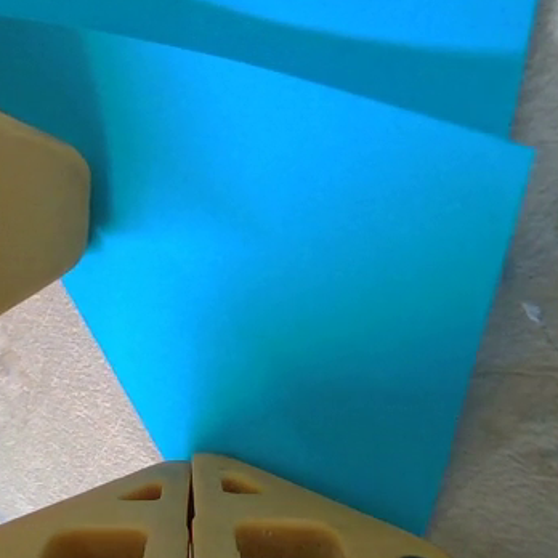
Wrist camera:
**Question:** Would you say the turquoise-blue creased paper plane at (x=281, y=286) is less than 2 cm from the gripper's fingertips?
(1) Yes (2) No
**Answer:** (2) No

